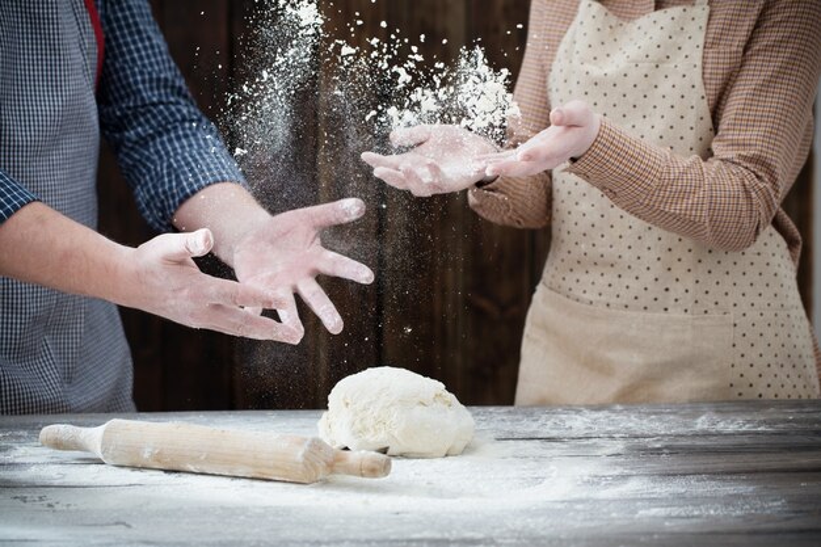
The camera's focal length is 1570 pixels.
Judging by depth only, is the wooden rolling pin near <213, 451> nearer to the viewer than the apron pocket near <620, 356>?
Yes.
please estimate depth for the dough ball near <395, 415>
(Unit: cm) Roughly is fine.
173 cm.
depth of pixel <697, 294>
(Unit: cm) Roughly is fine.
207 cm.
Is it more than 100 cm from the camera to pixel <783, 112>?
Yes.
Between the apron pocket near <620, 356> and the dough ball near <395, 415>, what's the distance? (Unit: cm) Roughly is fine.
48 cm.
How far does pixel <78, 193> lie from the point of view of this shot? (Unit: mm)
2029 mm.
